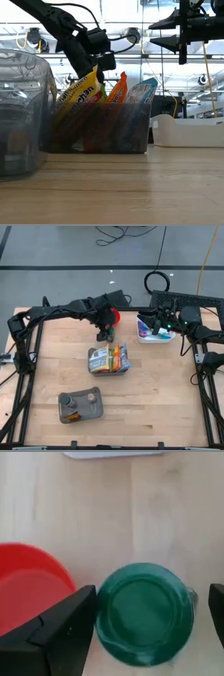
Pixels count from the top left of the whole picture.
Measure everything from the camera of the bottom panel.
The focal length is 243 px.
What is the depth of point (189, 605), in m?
0.10
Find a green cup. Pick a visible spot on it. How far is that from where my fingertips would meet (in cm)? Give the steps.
Where the fingertips would meet: pixel (151, 592), depth ≈ 11.0 cm
Green cup: pixel (144, 612), depth ≈ 9.8 cm
Forward = object depth − fingertip depth = 9.8 − 11.0 = -1.2 cm
Right of the fingertips ≈ -0.4 cm
Down from the fingertips ≈ 0.6 cm
Distance = √(forward² + right² + down²) = √((-1.2)² + (-0.4)² + 0.6²) = 1.4 cm
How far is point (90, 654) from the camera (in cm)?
19.5
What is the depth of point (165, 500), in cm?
21.7
